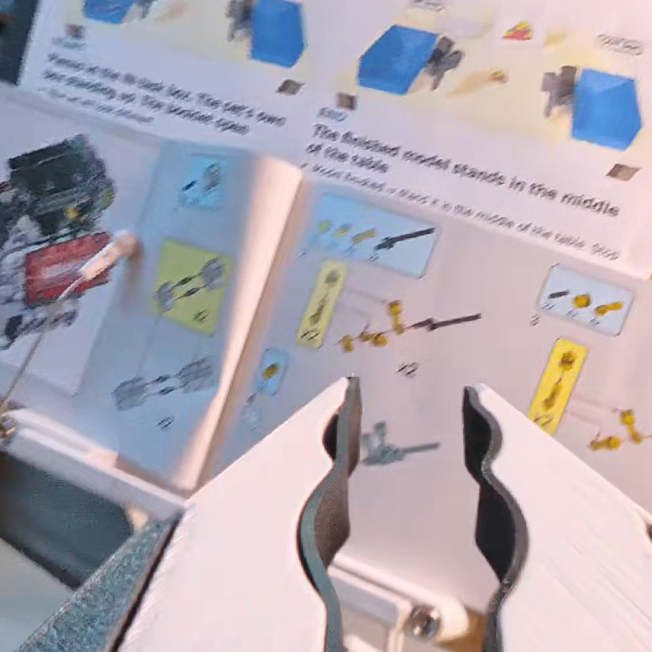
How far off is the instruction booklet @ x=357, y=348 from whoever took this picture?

~24.1 centimeters

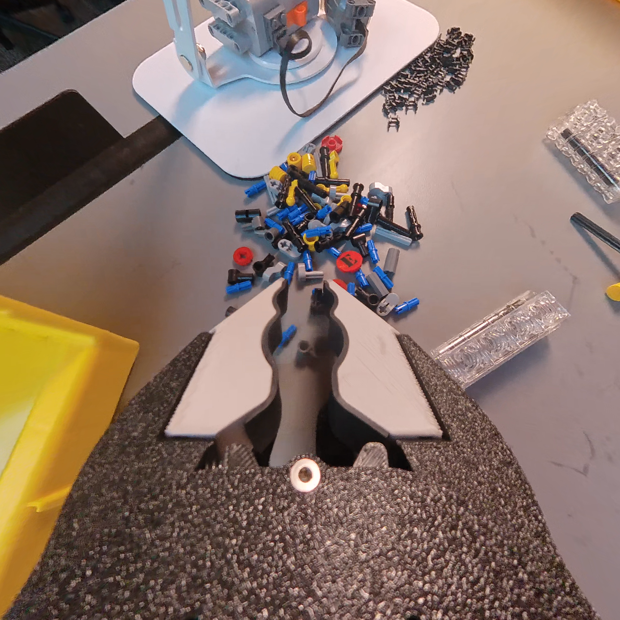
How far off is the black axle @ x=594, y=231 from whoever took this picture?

~15.9 centimeters

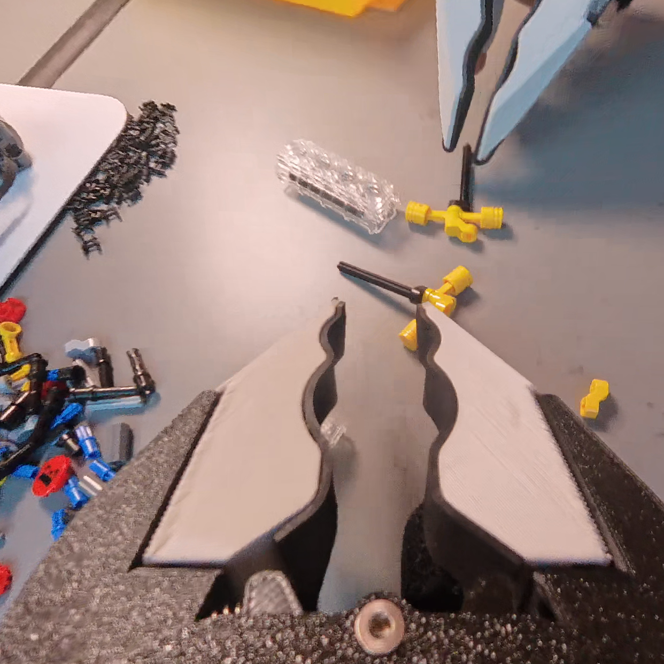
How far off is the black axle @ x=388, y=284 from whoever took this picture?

~18.9 centimeters

